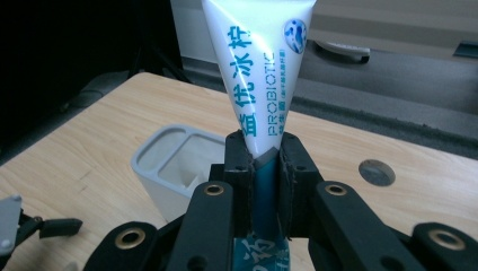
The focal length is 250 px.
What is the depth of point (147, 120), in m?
0.47
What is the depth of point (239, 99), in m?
0.09
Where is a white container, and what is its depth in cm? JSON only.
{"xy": [173, 159], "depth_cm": 25.8}
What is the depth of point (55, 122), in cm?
146.5
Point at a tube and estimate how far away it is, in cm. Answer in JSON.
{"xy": [257, 27], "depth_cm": 7.7}
